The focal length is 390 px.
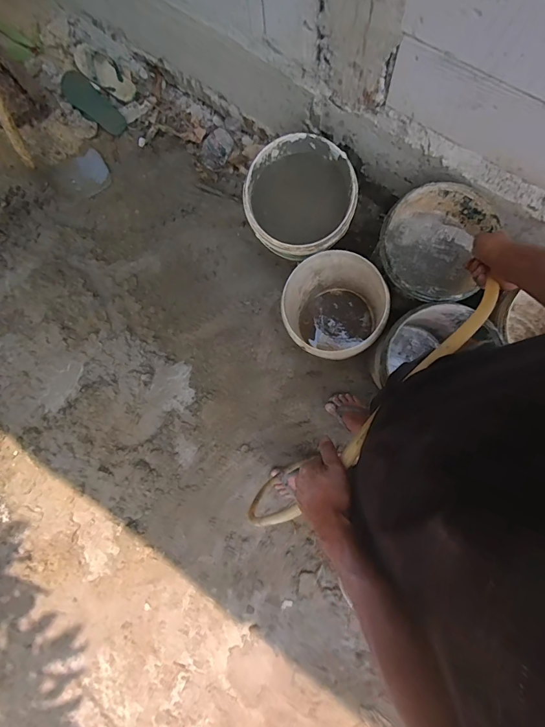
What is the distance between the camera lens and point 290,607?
1.358m

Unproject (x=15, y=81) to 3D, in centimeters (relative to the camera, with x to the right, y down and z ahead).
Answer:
(-84.2, -92.2, 126.5)

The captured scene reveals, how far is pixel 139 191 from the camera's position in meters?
1.448

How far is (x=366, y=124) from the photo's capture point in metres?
1.029

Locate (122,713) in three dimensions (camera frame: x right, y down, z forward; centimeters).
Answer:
(-53.3, 123.6, 136.5)

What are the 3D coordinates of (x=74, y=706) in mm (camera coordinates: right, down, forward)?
(-713, 1236, 1391)

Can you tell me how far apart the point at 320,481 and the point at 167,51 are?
1.455 meters

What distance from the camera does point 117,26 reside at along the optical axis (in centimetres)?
130.4

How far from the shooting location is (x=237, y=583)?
4.368ft

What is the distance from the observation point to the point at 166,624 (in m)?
1.379

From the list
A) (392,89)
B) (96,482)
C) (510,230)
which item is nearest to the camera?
(392,89)

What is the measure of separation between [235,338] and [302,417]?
37.5 cm

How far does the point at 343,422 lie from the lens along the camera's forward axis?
1325 mm

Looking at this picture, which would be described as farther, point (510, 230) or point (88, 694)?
point (88, 694)

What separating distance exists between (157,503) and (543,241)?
1.452 meters

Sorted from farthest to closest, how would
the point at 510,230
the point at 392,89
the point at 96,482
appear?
the point at 96,482, the point at 510,230, the point at 392,89

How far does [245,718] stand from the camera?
4.376ft

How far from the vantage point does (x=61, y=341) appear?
4.387ft

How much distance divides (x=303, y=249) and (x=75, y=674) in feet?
5.526

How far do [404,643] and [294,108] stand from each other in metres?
1.271

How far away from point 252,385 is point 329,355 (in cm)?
39.7

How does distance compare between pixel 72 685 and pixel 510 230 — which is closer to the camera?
pixel 510 230

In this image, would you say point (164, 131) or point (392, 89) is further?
point (164, 131)
